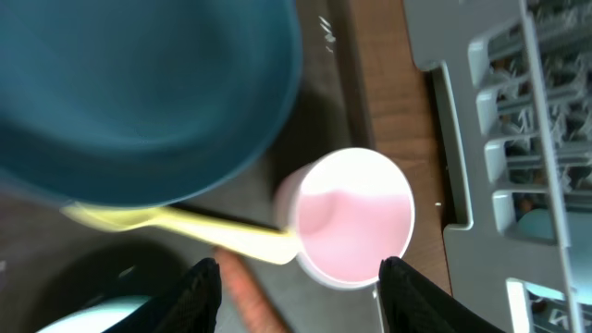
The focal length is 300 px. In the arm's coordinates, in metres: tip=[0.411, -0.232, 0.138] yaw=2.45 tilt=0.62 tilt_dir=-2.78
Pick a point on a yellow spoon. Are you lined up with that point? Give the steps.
Yellow spoon: pixel (272, 245)
Going straight down, the gripper lands at: (236, 224)
Error right in the picture ≈ 0.027 m
Error up in the picture ≈ -0.017 m
Picture right, in the arm's axes = (cos(yaw), sin(yaw)) = (cos(2.45), sin(2.45)) = (-0.770, 0.638)
Picture up, in the arm's axes = (-sin(yaw), cos(yaw)) = (-0.638, -0.770)
Move = error right × picture right + error up × picture up = 0.027 × (-0.770, 0.638) + (-0.017) × (-0.638, -0.770) = (-0.010, 0.030) m
Goal = tip + move = (0.411, -0.232) + (-0.010, 0.030) = (0.401, -0.202) m
Distance to move = √((-0.010)² + 0.030²) = 0.032 m
Lined up (within 0.02 m)? 0.032 ≥ 0.02, so no
